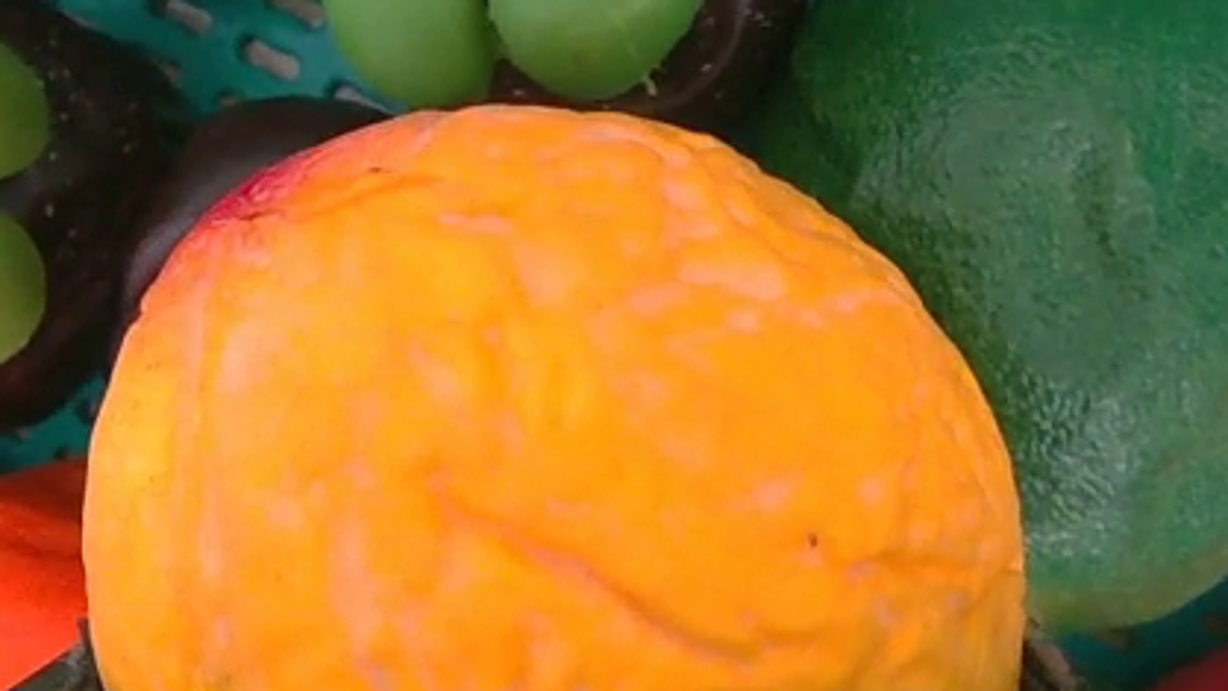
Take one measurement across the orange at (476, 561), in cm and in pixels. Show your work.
Real span: about 6.4 cm
Opposite edges: (86, 561), (1020, 561)
Apparent span = 1020 - 86 = 934 px
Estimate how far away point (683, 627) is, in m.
0.07
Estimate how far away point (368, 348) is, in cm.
6.9
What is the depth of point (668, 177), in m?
0.08
